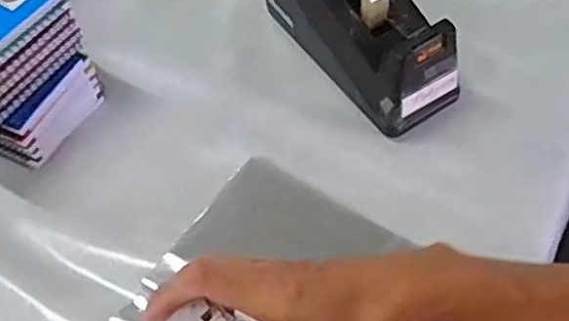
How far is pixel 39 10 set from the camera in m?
0.49

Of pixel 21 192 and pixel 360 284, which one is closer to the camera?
pixel 360 284

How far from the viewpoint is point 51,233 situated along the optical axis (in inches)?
19.84

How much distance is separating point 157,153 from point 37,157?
0.320 feet

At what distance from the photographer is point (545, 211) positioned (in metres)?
0.49

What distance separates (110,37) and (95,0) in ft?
0.18

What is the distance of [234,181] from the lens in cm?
51.1

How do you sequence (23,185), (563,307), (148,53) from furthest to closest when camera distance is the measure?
1. (148,53)
2. (23,185)
3. (563,307)

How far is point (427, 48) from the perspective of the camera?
1.534 feet

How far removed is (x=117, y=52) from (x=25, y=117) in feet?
0.43

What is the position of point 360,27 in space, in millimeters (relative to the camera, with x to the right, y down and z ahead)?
(62, -108, 506)

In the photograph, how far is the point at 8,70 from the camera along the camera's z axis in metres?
0.48

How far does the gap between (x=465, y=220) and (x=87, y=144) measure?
0.33m

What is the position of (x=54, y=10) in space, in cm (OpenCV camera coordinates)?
(-17.9, -11.7, 49.6)

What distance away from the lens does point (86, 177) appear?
538 millimetres

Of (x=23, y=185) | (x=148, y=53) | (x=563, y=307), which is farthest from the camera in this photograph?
(x=148, y=53)

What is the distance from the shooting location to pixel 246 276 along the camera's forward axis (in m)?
0.31

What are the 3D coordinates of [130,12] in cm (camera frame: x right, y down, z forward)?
(-15.4, -14.8, 63.4)

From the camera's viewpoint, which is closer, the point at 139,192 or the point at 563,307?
the point at 563,307

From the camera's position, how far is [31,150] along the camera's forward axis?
52.5 centimetres

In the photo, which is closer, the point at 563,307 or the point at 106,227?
the point at 563,307

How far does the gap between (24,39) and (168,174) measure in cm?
15.1

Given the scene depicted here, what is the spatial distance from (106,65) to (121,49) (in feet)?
0.07
